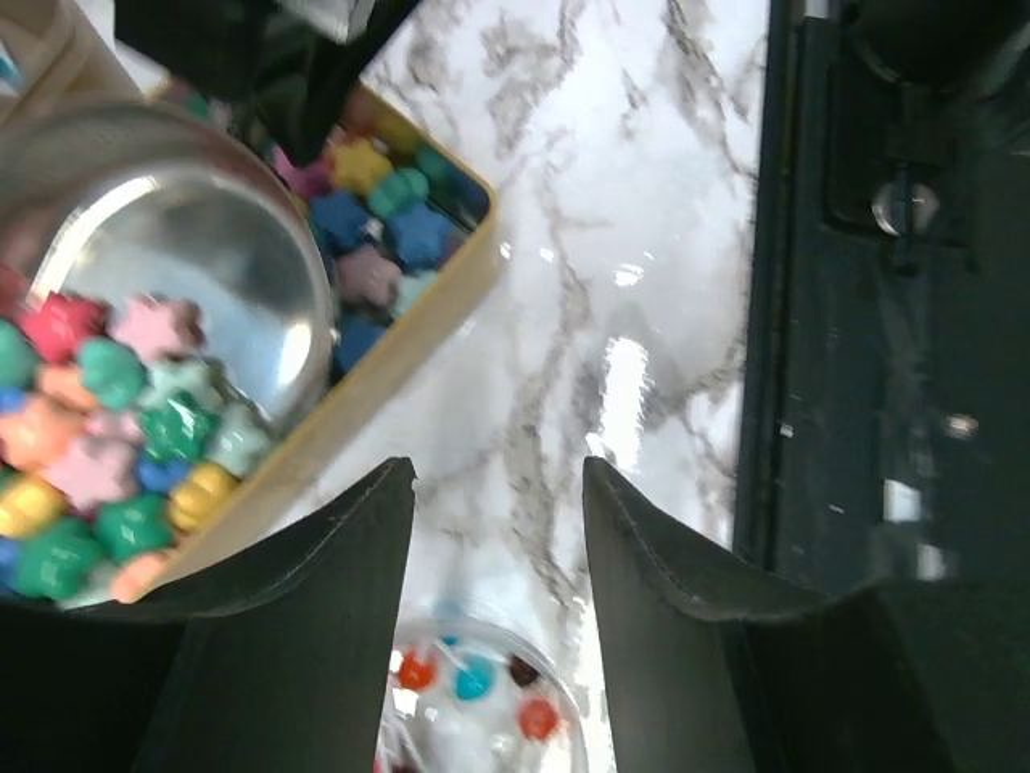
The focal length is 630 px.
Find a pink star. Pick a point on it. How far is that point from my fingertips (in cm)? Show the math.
Where the fingertips would meet: at (492, 473), depth ~ 14.9 cm
Pink star: at (155, 329), depth ~ 20.6 cm
Forward = object depth - fingertip depth = 20.6 - 14.9 = 5.7 cm
Right of the fingertips ~ -11.4 cm
Down from the fingertips ~ -4.0 cm
Straight-line distance = sqrt(forward**2 + right**2 + down**2) = sqrt(5.7**2 + (-11.4)**2 + (-4.0)**2) = 13.4 cm
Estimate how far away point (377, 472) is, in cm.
13.2
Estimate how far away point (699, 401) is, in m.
0.260
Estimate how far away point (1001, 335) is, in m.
0.275
